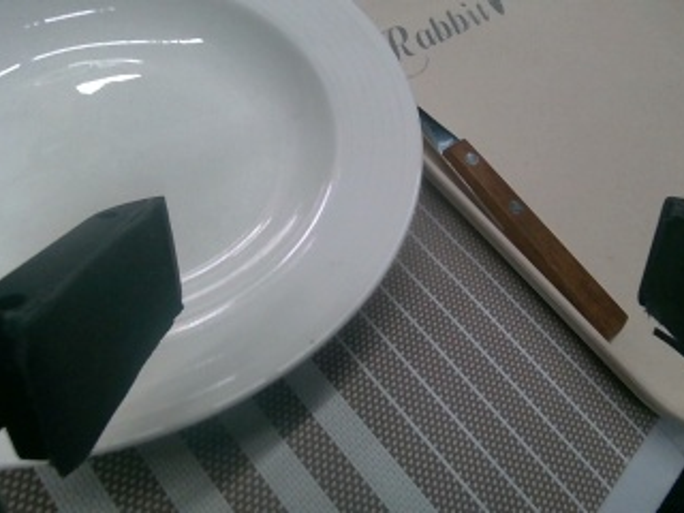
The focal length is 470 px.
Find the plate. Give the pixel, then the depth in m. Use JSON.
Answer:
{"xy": [174, 161], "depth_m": 0.181}

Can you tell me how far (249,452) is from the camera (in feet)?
0.46

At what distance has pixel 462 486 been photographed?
143 millimetres

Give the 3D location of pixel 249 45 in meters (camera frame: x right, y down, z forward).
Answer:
(-0.039, -0.089, 0.198)

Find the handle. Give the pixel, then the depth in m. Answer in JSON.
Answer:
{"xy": [537, 242], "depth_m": 0.175}

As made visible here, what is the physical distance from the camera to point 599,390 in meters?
0.16

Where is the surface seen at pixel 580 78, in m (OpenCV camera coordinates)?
(0.128, -0.096, 0.238)

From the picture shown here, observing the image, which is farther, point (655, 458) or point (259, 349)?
point (655, 458)

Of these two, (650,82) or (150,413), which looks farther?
(650,82)

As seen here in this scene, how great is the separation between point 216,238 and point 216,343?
0.05m

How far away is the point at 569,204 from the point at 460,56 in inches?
3.80

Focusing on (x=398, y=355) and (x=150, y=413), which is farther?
(x=398, y=355)

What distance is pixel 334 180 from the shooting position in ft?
0.52

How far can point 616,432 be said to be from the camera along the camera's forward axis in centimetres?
15.8

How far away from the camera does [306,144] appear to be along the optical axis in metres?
0.18

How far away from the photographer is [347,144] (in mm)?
166

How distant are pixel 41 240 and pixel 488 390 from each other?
0.16m

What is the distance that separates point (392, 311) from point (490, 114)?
11.6cm

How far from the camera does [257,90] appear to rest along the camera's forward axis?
197 mm
